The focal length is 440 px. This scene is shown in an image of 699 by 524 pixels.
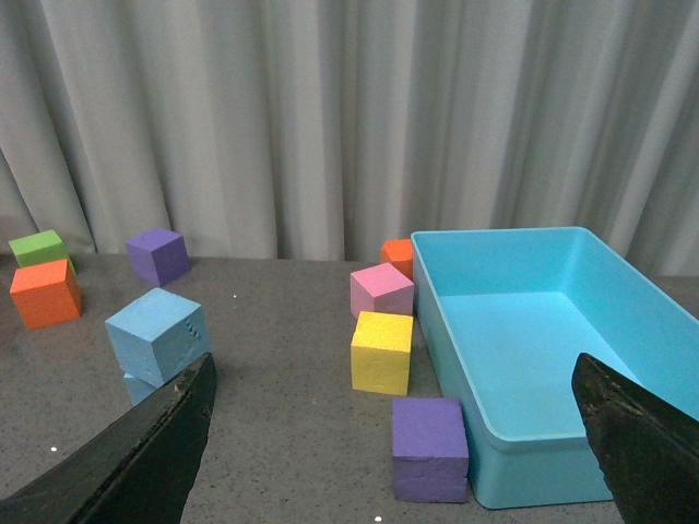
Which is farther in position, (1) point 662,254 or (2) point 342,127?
(1) point 662,254

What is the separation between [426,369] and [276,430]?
0.18 m

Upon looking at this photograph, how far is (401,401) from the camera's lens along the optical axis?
0.37 metres

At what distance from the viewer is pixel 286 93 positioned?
0.60 metres

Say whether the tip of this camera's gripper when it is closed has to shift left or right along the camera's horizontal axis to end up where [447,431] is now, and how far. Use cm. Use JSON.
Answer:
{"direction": "right", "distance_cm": 6.9}

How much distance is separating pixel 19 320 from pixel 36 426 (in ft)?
0.70

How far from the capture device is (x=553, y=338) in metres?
0.53

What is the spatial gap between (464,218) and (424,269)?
250 mm

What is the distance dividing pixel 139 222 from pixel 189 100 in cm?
21.4

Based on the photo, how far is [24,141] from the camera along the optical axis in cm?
61.9

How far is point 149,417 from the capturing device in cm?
7.6

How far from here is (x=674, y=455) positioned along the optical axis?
0.234ft

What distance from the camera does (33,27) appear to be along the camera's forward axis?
57.6cm

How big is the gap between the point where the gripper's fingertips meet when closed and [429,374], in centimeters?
40.1

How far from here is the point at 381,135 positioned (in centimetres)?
64.4

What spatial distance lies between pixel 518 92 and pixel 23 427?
68.8cm

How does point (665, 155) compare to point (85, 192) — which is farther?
point (85, 192)

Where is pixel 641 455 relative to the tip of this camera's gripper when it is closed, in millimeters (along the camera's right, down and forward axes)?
(45, 12, -22)

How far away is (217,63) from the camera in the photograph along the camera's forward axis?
55.9cm

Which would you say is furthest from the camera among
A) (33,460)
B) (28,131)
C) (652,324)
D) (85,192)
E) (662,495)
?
(85,192)

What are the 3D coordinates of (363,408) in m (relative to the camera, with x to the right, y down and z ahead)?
(0.013, 0.144, 0.441)

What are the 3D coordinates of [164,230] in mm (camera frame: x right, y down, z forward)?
(-286, -56, 668)

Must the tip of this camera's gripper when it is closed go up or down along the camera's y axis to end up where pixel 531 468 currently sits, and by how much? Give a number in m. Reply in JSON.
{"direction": "down", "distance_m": 0.124}

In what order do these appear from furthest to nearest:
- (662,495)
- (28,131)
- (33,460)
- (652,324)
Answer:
(28,131) → (652,324) → (33,460) → (662,495)

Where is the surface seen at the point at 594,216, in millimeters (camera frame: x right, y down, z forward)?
(389, -81, 687)

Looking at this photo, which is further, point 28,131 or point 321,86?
point 28,131

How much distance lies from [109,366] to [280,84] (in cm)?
42.3
